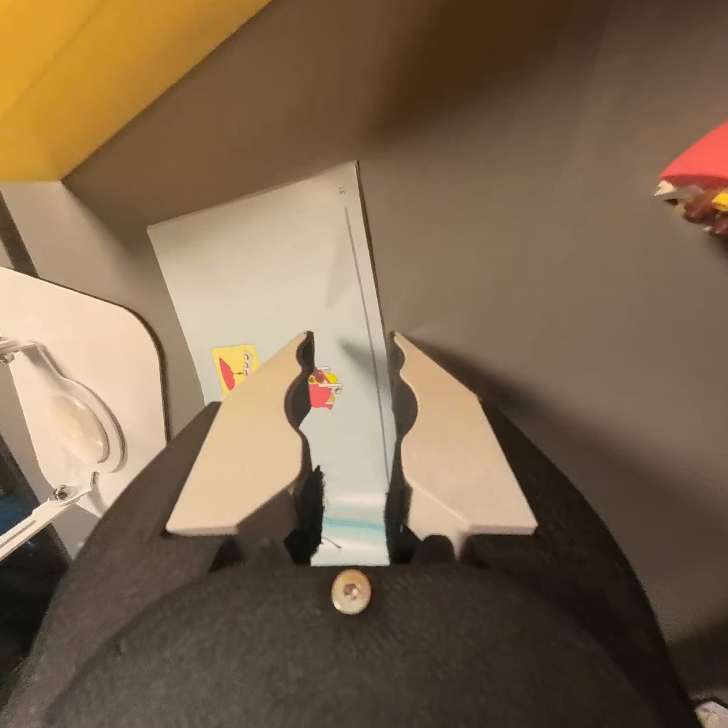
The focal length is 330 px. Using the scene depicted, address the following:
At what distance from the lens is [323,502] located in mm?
195

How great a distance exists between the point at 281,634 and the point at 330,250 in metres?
0.138

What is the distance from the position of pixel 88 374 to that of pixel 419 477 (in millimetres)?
270

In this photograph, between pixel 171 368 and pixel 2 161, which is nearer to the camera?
pixel 2 161

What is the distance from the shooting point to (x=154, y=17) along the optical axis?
0.108m

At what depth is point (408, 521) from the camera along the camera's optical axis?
0.243ft

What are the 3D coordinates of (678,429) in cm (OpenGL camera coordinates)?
(12.2, -2.6, -13.1)

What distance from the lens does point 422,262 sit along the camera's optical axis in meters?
0.141

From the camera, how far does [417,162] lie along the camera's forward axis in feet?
0.422

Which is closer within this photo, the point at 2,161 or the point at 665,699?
the point at 665,699

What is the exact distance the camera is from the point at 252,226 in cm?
15.8

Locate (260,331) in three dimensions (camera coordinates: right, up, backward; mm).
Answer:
(-58, 17, -178)

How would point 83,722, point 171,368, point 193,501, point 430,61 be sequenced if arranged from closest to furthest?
point 83,722 → point 193,501 → point 430,61 → point 171,368

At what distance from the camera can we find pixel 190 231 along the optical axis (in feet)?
0.558

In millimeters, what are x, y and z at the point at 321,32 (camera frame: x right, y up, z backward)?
(-16, 124, -124)

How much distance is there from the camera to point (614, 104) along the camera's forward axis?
0.349ft

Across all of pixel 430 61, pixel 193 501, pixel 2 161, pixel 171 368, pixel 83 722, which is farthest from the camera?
pixel 171 368

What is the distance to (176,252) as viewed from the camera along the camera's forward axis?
17.8cm

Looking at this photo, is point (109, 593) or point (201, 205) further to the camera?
point (201, 205)

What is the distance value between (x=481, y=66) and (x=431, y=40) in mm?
20

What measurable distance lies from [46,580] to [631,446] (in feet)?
12.524

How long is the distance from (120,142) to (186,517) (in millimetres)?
198

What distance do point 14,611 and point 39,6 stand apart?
14.802 ft
